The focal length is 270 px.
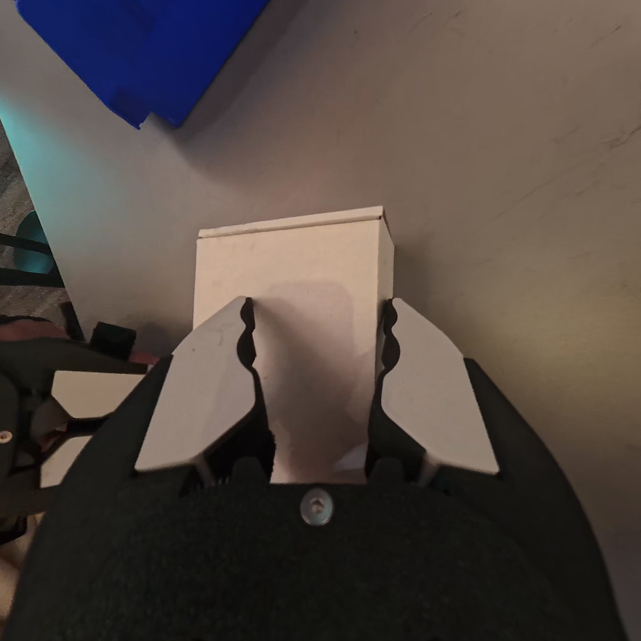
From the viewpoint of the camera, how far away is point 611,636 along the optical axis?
39 millimetres

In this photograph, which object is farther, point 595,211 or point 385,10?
point 385,10

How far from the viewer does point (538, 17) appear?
0.146m

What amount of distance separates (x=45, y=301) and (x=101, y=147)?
1.612 meters

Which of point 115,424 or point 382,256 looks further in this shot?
point 382,256

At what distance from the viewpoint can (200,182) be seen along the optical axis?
222 mm

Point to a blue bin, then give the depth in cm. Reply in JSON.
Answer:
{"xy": [145, 59], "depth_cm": 18.0}

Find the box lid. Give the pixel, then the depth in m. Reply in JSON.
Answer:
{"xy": [294, 263], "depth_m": 0.133}

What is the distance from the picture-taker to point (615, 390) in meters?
0.132

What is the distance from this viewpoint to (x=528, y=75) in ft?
0.482

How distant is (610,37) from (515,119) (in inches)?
2.01

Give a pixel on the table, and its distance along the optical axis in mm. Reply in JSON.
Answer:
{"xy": [520, 173], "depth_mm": 147}

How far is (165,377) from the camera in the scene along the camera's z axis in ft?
0.264

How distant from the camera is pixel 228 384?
79 mm

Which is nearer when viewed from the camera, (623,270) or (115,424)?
(115,424)

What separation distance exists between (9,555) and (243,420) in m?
0.410

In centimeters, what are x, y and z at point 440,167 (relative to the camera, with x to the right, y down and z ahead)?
(7.2, -9.2, 16.1)

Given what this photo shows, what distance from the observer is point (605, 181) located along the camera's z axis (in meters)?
0.135

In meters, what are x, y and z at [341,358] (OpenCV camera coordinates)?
(0.010, 0.018, 0.124)

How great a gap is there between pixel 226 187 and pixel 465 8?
0.612 ft
